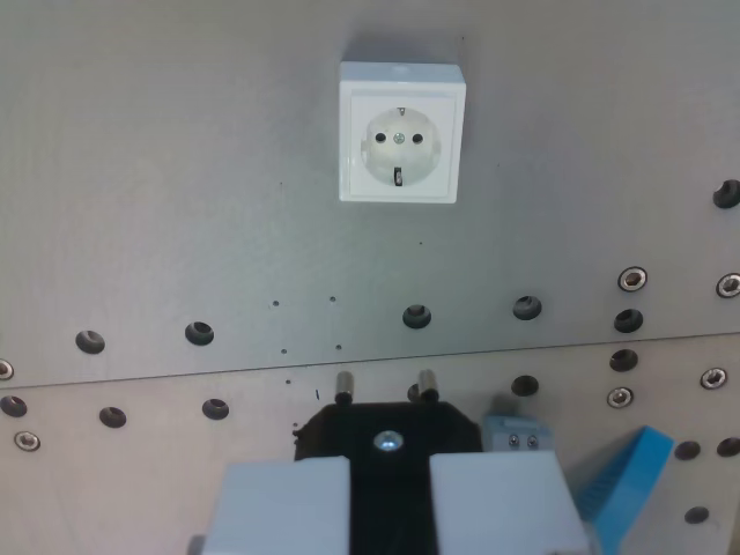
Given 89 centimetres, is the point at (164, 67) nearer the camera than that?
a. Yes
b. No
a. Yes
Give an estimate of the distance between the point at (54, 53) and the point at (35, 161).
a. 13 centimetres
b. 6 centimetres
b. 6 centimetres
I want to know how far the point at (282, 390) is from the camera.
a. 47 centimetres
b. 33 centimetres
a. 47 centimetres
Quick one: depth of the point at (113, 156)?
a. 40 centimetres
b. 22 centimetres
a. 40 centimetres
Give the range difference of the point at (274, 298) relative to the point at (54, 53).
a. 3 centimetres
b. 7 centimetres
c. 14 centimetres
b. 7 centimetres
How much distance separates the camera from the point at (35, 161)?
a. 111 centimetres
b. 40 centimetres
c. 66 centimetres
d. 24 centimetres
b. 40 centimetres
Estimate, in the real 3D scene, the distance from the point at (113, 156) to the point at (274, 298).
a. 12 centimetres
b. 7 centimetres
a. 12 centimetres
